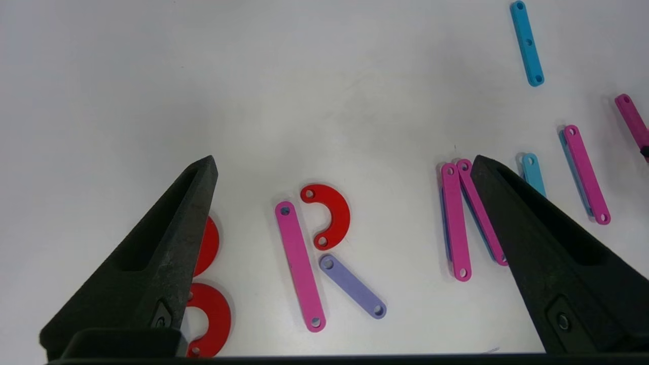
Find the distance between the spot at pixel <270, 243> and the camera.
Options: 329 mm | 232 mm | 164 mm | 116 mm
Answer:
329 mm
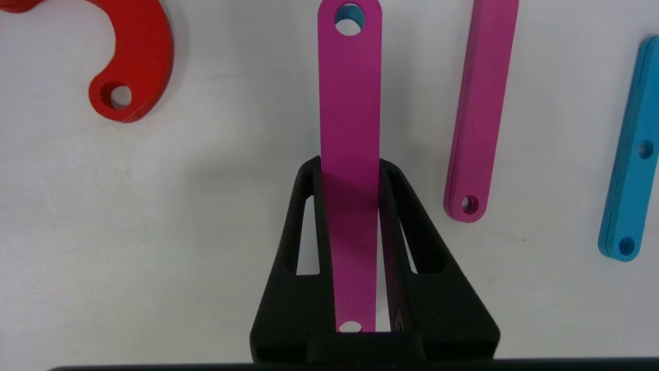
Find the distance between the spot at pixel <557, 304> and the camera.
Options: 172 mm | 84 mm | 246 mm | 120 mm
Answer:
172 mm
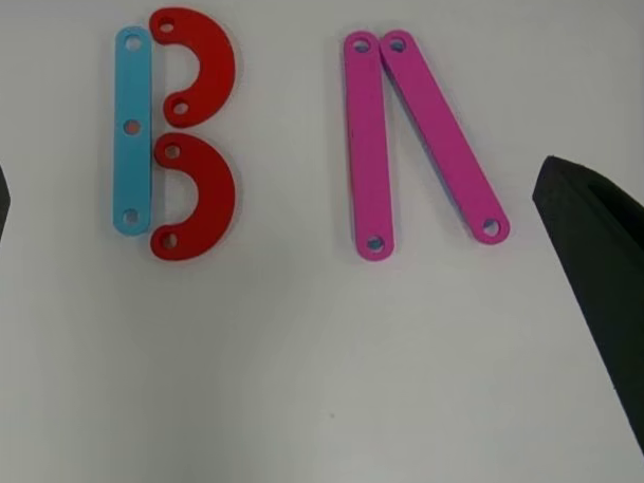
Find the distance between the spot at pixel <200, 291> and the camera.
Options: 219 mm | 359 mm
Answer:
359 mm
